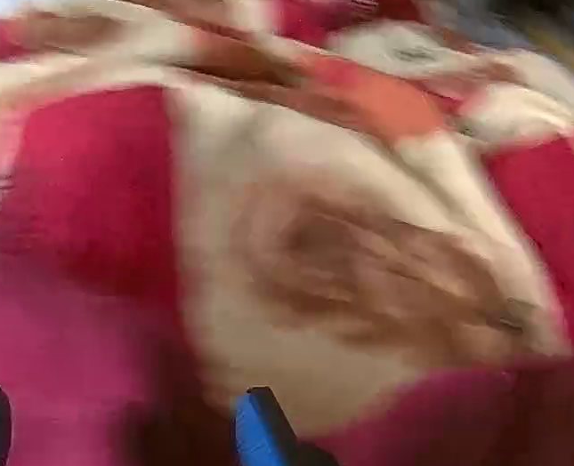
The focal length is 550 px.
Which one is deeper in the image, point (527, 307) or point (34, 237)? Use a full sentence. Answer: Of the pair point (34, 237) and point (527, 307), the one farther out is point (527, 307).
Point (472, 250) is how far from point (527, 307)? No need to be exact. Use a full sentence. Answer: The distance of point (527, 307) from point (472, 250) is about 2 inches.
How far do you reckon point (269, 183) is from point (279, 439)? No need to be exact. Use a full sentence. Answer: Taking depth into account, point (269, 183) and point (279, 439) are 10 inches apart.
Give the 3D distance separating point (34, 237) and point (368, 161). No need to be exact. Use a full sentence. Answer: The real-world distance between point (34, 237) and point (368, 161) is approximately 9 inches.
Quick one: depth of point (368, 161)? No need to be exact. Use a full sentence. Answer: Point (368, 161) appears at a camera distance of 15 inches.
Which is more close to camera, point (279, 439) or point (523, 197)? Use a full sentence. Answer: Weighing point (279, 439) against point (523, 197) for camera distance, the nearer is point (279, 439).
how far away is point (269, 183) from the camera in this shot
No need to be exact. Use a full sentence. Answer: Point (269, 183) lies at roughly 13 inches from the camera.
How far does the camera sit from point (472, 250)? No need to be exact. Use a full sentence. Answer: Point (472, 250) lies at roughly 14 inches from the camera.
